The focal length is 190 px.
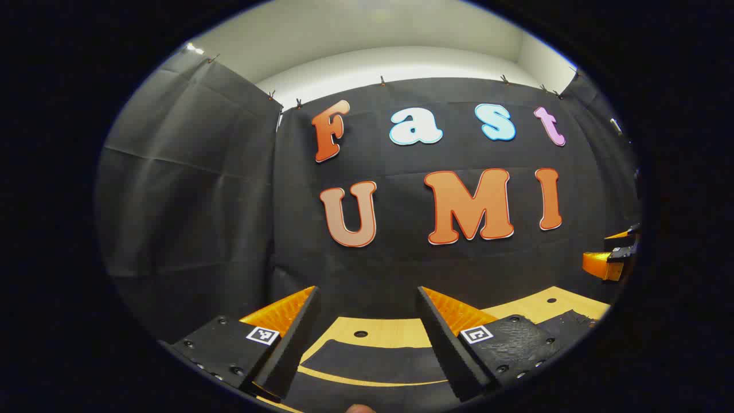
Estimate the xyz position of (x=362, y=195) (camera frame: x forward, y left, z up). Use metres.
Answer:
(0.800, 0.020, 0.072)

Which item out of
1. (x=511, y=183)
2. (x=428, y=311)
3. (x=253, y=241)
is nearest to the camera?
(x=428, y=311)

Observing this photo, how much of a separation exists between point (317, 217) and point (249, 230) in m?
0.363

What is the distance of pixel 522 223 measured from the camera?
0.522 meters

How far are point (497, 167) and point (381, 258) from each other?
25.92 inches

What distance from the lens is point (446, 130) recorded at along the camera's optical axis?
688mm

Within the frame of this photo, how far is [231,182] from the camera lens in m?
0.700

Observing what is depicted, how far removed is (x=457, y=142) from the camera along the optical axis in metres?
0.667

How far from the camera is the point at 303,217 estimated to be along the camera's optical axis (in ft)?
2.969

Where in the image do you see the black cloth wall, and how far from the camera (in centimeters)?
[401, 270], 72.5 centimeters

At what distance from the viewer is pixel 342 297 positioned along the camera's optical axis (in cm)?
80.6

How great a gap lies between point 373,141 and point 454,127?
38.9 centimetres

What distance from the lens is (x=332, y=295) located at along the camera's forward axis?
32.40 inches

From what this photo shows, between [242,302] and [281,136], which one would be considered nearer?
[242,302]

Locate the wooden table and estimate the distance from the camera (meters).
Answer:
(395,331), 0.602 meters

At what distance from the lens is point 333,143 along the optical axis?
0.886m

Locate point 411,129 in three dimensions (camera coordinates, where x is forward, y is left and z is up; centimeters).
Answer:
(74.8, -20.5, 42.1)

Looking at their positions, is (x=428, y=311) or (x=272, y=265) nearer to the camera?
(x=428, y=311)

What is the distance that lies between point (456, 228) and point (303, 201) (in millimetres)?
737
